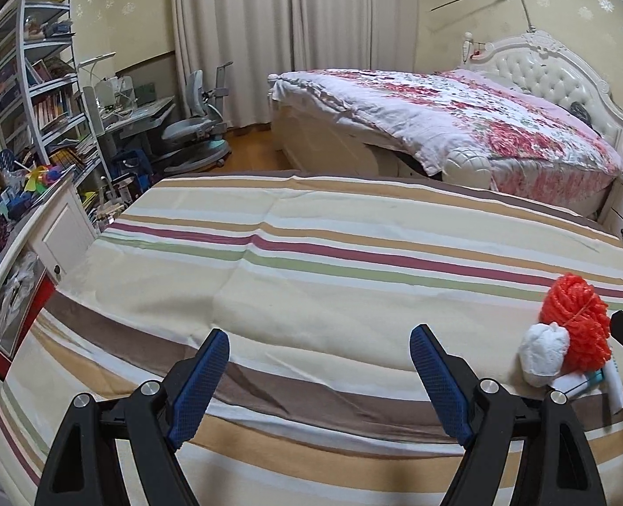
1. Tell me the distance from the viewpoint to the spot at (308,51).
Roughly 2.072 meters from the viewpoint.
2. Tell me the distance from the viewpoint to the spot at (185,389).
Roughly 0.071 meters from the viewpoint.
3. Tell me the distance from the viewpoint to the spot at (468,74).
Roughly 1.686 meters from the viewpoint.
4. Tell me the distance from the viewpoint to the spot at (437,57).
Roughly 2.272 meters from the viewpoint.
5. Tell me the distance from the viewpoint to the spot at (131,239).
Roughly 0.274 meters from the viewpoint.
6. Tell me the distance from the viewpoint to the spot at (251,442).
Roughly 0.123 meters from the viewpoint.
